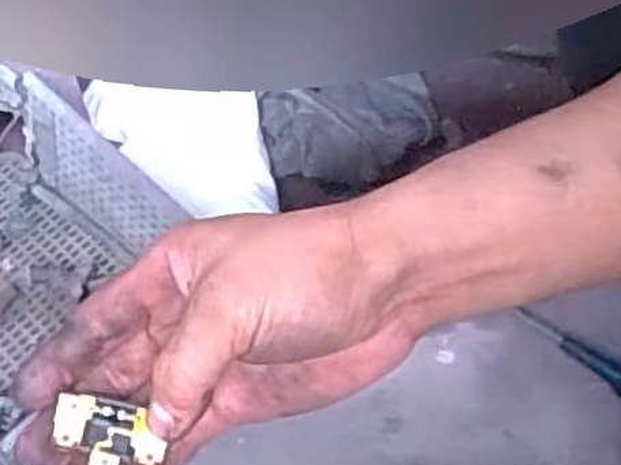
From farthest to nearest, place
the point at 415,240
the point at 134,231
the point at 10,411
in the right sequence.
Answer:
the point at 134,231
the point at 10,411
the point at 415,240

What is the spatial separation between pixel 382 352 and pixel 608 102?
0.12 m

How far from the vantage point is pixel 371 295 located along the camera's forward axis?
30.8 cm

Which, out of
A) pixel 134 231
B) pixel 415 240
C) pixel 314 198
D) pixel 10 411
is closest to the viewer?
pixel 415 240

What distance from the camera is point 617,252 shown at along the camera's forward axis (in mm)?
328

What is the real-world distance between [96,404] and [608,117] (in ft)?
0.70

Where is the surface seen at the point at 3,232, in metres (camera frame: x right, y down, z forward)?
(-0.242, 0.001, 0.655)

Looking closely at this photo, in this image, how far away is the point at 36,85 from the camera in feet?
2.04

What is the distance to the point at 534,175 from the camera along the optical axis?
1.043ft

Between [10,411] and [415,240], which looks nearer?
[415,240]

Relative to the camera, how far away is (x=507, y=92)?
788mm

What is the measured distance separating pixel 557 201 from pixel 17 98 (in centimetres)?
46.0

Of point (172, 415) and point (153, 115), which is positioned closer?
point (172, 415)

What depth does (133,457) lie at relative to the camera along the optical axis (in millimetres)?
324

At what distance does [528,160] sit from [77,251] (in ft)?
1.39

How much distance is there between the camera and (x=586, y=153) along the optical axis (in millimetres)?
320

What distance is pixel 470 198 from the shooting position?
0.32 meters

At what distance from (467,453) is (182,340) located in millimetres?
336

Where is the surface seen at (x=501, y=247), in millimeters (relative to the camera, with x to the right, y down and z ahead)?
(65, 4, 318)

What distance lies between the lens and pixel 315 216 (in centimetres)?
31.6

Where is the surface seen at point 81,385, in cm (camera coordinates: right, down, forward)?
(-8.9, 5.9, 33.2)

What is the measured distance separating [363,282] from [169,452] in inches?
3.91

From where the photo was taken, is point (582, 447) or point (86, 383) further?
point (582, 447)
